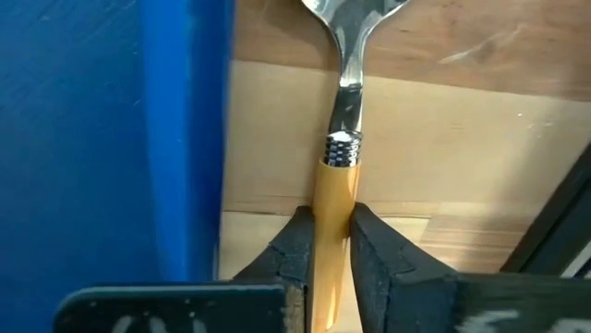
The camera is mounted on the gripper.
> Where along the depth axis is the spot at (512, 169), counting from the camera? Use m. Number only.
0.113
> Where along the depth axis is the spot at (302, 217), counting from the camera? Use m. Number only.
0.094
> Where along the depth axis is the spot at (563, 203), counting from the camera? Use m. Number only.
0.120
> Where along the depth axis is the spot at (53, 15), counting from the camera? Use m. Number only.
0.066
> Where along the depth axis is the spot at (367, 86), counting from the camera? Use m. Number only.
0.086
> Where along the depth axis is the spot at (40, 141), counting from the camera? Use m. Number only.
0.079
